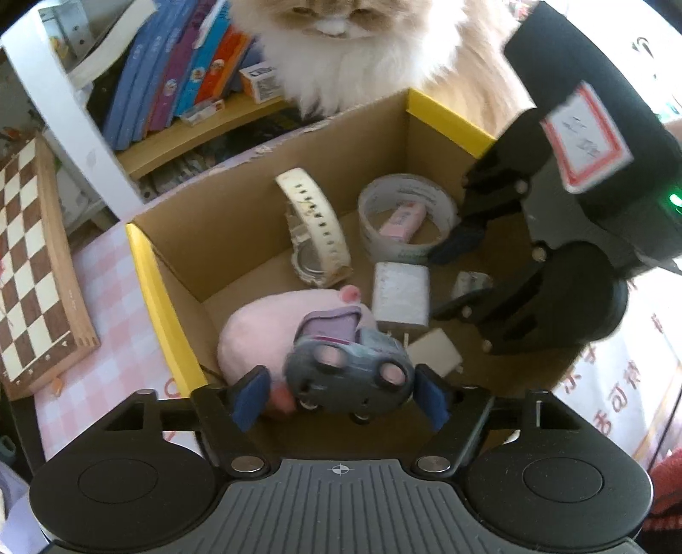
- camera distance difference point x=180, y=52 vs point x=414, y=94 (cm): 5.9
- depth at point x=569, y=230 (cm): 11.2
- distance camera to point x=180, y=356 (cm): 13.0
- point x=136, y=381 vs point x=333, y=362 closest: point x=333, y=362
- 3D dist point x=180, y=356 to point x=569, y=230 (cm): 18.3
- true distance point x=365, y=440 to point x=180, y=52 (cm): 45.8
- point x=365, y=440 observed depth (cm): 20.6
- measured distance point x=414, y=94 to point x=333, y=362 (cm): 21.1
